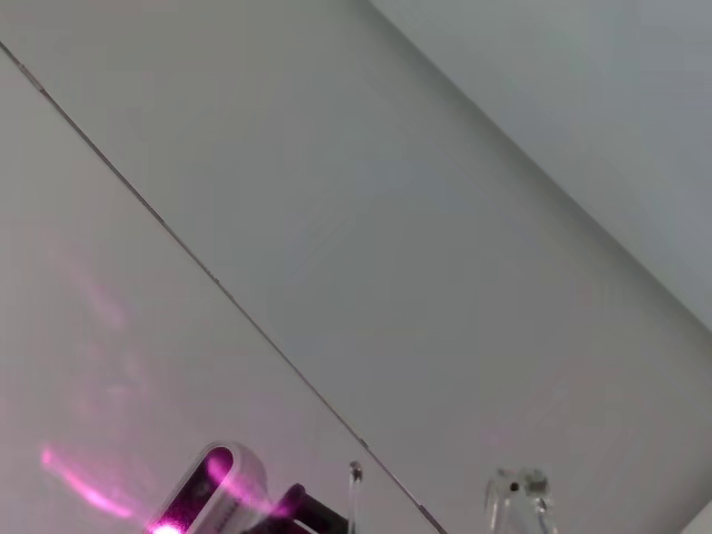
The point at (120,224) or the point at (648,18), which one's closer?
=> point at (648,18)
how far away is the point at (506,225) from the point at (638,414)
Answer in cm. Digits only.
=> 25.1
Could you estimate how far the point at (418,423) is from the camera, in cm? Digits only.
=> 74.7
